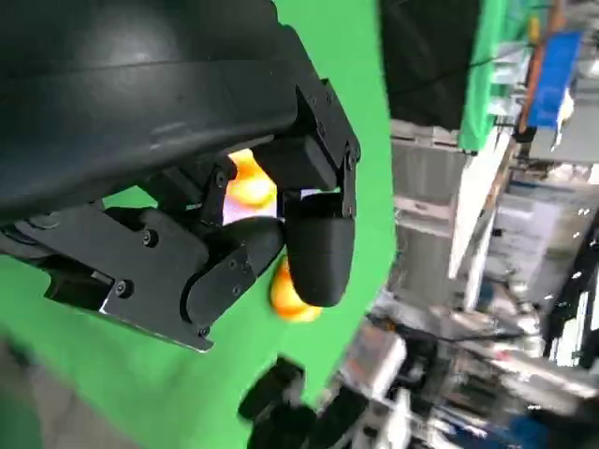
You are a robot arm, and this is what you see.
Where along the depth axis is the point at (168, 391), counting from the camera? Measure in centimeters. 36.8 centimeters.
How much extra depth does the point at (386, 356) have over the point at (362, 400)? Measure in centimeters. 196.0 centimeters.
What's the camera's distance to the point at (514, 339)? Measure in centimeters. 228.9 centimeters.
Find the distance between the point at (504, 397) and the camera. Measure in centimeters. 325.4 centimeters.
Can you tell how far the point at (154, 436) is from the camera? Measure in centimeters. 36.6 centimeters.
